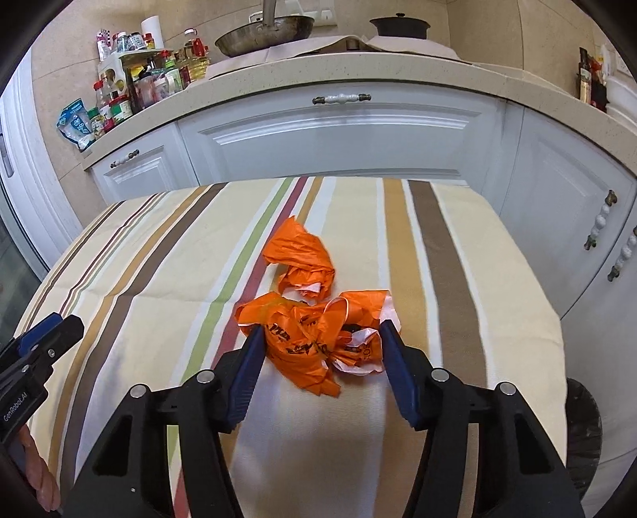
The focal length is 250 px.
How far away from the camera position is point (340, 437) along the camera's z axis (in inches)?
3.96

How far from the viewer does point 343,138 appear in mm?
473

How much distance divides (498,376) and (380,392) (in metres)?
0.073

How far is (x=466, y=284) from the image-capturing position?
0.514 feet

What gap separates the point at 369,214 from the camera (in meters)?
0.229

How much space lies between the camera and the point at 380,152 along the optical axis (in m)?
0.492

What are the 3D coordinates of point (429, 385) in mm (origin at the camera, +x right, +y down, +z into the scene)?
(36, 40, 70)

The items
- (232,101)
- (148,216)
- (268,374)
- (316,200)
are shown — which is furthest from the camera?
(232,101)

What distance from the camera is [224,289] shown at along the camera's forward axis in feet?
0.593

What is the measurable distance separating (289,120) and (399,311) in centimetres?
46.7

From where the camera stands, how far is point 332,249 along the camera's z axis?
0.198 meters

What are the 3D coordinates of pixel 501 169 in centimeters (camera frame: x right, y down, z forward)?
(46.0, -25.3, 46.3)

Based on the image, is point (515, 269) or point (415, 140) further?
point (415, 140)

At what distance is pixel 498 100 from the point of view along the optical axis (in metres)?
0.352

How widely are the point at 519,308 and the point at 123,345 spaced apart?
314 millimetres

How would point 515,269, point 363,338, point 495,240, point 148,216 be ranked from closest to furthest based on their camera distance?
1. point 363,338
2. point 515,269
3. point 495,240
4. point 148,216

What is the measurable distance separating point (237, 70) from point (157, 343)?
493mm

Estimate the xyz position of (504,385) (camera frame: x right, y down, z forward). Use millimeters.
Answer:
(64, 41, 60)

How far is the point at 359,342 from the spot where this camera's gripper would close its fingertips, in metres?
0.029

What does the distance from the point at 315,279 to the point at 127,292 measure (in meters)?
0.201

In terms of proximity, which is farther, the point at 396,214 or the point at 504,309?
the point at 396,214

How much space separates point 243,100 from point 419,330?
0.522 m

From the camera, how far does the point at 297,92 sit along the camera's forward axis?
0.398 metres

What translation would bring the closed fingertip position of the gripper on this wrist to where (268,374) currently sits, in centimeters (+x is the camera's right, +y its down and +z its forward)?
(-3.2, 2.5, 0.0)

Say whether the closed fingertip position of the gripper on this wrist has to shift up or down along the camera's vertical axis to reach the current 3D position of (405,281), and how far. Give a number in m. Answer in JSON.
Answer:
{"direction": "up", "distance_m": 0.027}

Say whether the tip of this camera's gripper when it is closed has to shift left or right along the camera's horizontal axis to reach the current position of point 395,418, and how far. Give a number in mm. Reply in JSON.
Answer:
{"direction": "right", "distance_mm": 36}

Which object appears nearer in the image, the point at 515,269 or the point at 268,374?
the point at 268,374
